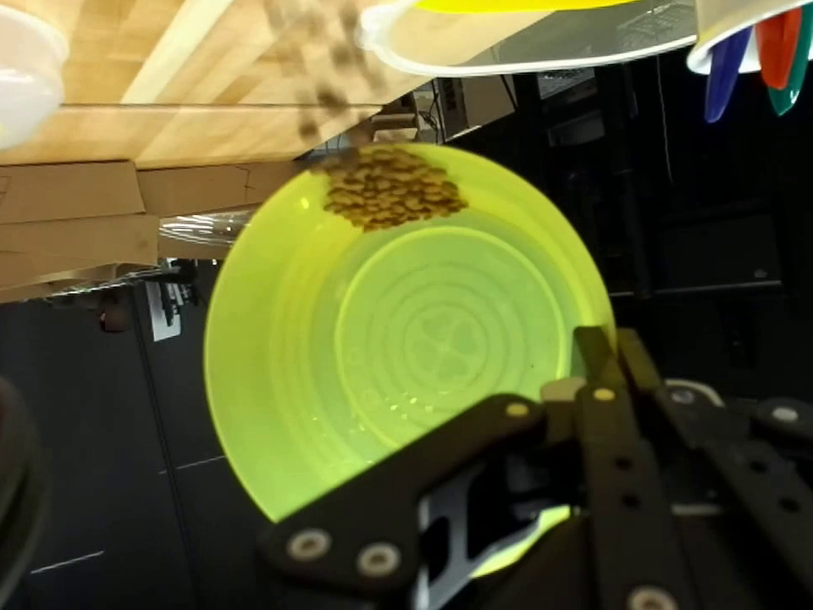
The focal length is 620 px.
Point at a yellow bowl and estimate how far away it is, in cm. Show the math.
Location: (384, 324)
Opposite edges: (207, 386), (562, 215)
Span in the image = sqrt((562 - 207)**2 + (386 - 215)**2) = 394 px
Real span ~ 11.8 cm
Depth = focal length * real span / span in the image = 620 * 11.8 / 394 = 18.6 cm
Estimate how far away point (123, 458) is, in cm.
503.8
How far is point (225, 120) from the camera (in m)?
0.676
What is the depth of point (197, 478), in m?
5.245
